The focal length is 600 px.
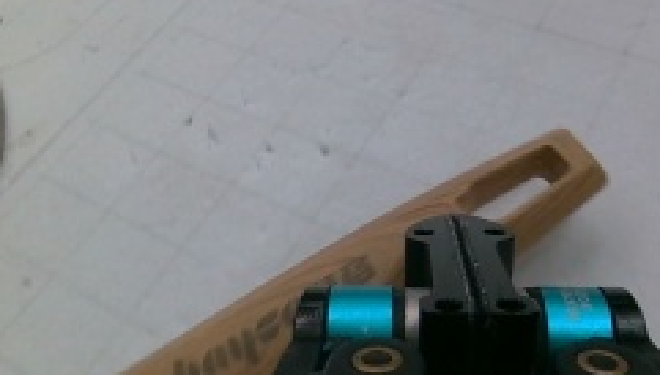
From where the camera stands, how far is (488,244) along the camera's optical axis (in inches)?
3.46

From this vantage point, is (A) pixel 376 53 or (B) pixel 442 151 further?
(A) pixel 376 53

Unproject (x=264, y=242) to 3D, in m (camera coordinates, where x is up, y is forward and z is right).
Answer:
(-0.013, 0.138, -0.015)

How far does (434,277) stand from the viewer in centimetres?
8.2

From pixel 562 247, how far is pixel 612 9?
81mm

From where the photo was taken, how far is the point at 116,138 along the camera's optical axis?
0.166 m

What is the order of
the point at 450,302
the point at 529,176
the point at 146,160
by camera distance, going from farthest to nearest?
the point at 146,160 > the point at 529,176 > the point at 450,302

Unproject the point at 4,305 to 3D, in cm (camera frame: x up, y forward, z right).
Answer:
(-2.7, 14.1, -7.3)

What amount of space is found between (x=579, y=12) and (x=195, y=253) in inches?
4.75

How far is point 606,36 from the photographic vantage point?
0.511 feet

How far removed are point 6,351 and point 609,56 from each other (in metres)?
0.160

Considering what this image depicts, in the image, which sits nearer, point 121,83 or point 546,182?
point 546,182

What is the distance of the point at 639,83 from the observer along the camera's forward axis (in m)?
0.144

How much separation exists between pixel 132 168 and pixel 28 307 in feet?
0.135

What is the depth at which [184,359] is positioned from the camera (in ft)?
0.306

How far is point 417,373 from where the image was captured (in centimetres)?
6.4

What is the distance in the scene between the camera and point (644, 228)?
0.122 metres
